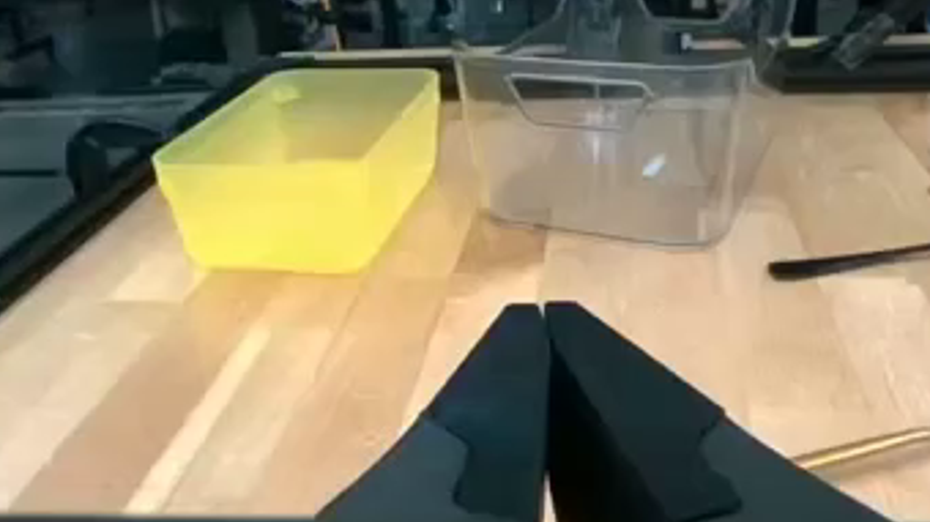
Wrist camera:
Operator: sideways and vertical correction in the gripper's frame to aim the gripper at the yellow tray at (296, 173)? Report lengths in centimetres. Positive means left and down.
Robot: (+9.3, +9.8)
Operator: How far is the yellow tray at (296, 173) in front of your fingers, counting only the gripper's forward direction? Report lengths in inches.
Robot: 13.5
